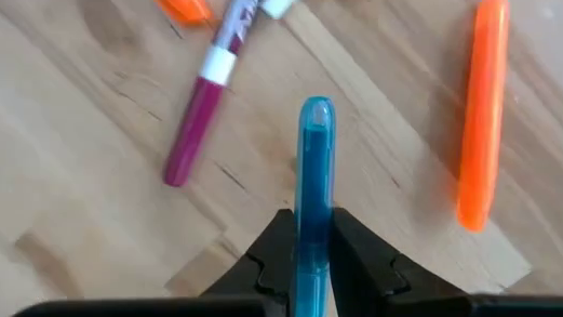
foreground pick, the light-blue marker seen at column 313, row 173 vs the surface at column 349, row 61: The light-blue marker seen at column 313, row 173
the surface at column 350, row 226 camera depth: 9.0 cm
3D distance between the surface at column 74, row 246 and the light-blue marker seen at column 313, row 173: 14.4 cm
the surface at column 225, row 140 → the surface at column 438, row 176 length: 9.7 cm
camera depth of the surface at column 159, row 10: 15.3 cm
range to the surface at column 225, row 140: 16.0 cm
